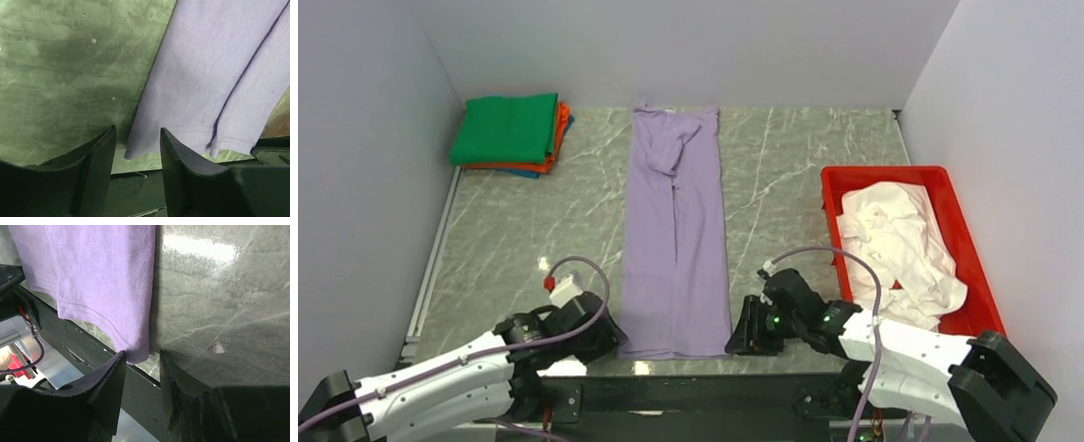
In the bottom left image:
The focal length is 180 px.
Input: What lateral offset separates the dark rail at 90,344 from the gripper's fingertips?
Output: 7.6 centimeters left.
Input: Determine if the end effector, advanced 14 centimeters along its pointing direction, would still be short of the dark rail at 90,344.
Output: No.
